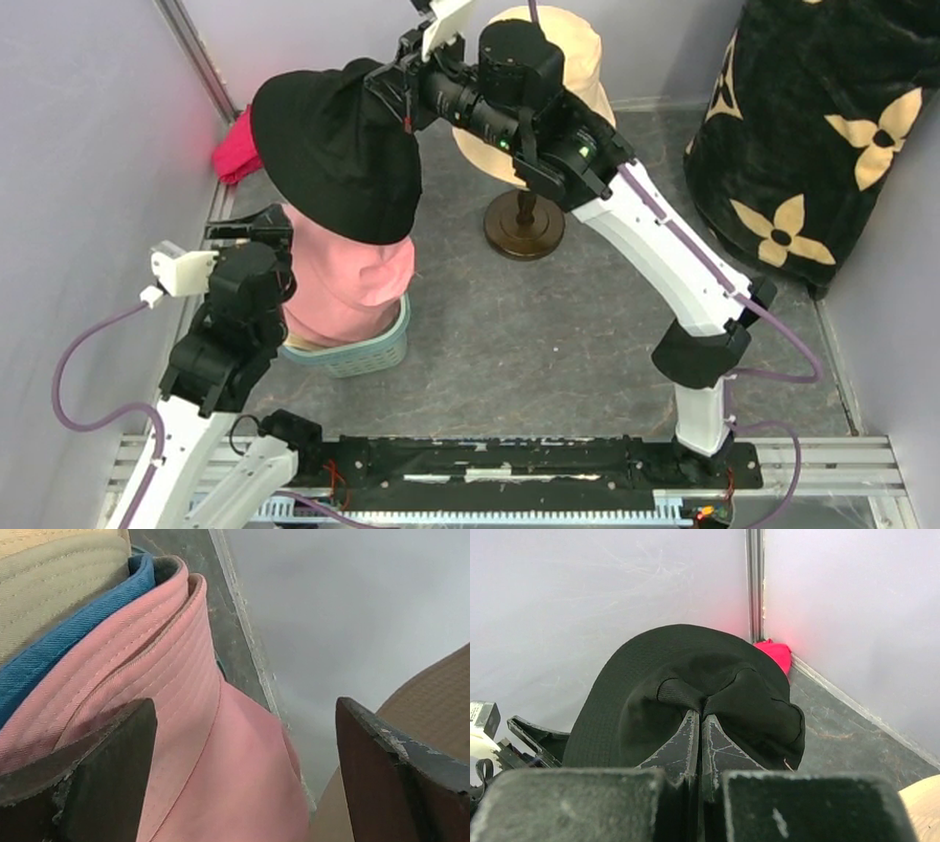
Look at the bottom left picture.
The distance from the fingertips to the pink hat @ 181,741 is 3.5 centimeters.
